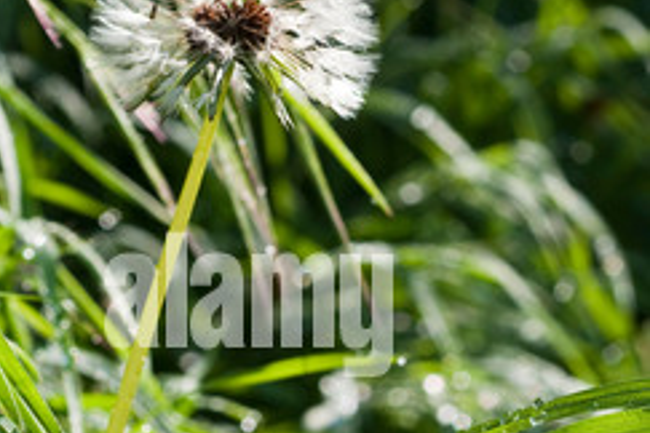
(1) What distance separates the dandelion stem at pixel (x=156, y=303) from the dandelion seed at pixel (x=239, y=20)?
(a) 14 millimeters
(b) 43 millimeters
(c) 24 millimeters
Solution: b
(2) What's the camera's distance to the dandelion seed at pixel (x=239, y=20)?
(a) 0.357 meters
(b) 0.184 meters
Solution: a
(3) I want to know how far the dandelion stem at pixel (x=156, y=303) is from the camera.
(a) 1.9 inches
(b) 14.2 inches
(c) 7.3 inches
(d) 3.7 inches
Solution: b
